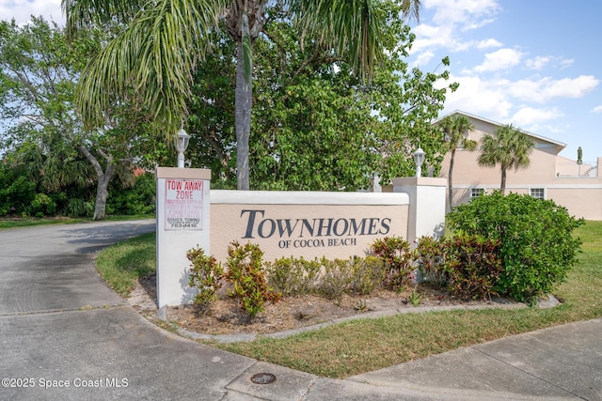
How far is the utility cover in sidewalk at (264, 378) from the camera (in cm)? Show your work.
Opposite edges: (250, 378), (276, 378)
True span ~ 25.1 cm
Span in the image = 276 - 250 = 26 px
Focal length ~ 400 px
Distance from the camera = focal length * true span / span in the image = 400 * 25.1 / 26 = 386.2 cm
